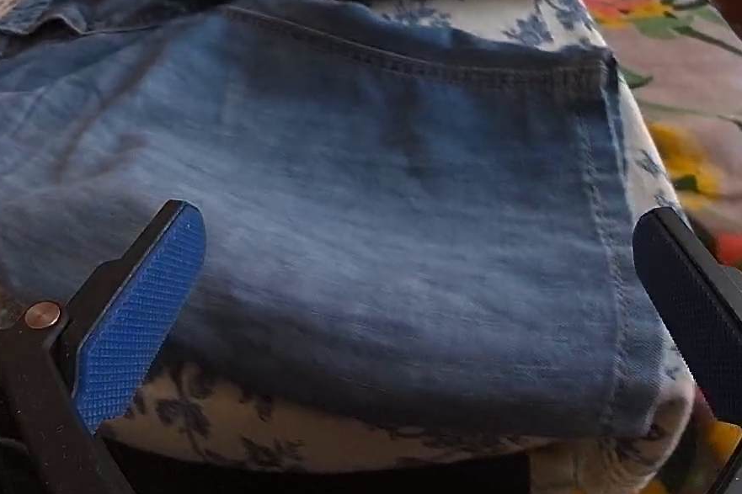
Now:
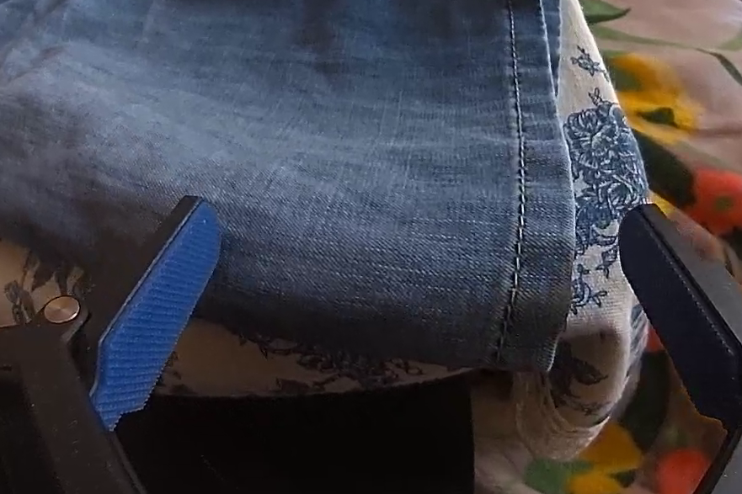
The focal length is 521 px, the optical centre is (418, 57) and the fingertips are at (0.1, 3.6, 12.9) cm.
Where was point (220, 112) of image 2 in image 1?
[327, 218]
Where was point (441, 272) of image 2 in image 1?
[566, 366]
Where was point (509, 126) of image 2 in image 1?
[595, 232]
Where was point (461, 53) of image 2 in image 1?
[542, 158]
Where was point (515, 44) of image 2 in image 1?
[589, 150]
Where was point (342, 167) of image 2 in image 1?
[466, 278]
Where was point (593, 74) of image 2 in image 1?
[655, 175]
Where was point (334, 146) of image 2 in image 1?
[449, 254]
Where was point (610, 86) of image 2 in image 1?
[668, 184]
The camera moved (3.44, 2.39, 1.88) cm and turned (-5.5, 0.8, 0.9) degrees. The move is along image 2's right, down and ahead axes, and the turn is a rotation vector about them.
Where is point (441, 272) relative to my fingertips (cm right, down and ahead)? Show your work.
Match in image 1: (566, 366)
Lens distortion: too large to triangulate
Depth by eye ~ 10.7 cm
Right of the camera ~ 0.5 cm
Down from the camera ~ 4.7 cm
From the fingertips = (right, down, depth) - fingertips = (0.5, 4.7, 10.7) - (0.1, 3.6, 12.9) = (0.4, 1.1, -2.2) cm
Would closing now pinch that exact spot? yes
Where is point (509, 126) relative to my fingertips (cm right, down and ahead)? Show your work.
Match in image 1: (595, 232)
Lens distortion: too large to triangulate
Depth by eye ~ 15.9 cm
Right of the camera = (x - centre x) * depth / focal length = (509 - 418) * 15.9 / 521 = 2.8 cm
Down from the camera = (y - centre y) * depth / focal length = (126 - 57) * 15.9 / 521 = 2.1 cm
From the fingertips = (right, down, depth) - fingertips = (2.8, 2.1, 15.9) - (0.1, 3.6, 12.9) = (2.7, -1.5, 3.0) cm
Would closing now pinch that exact spot? no
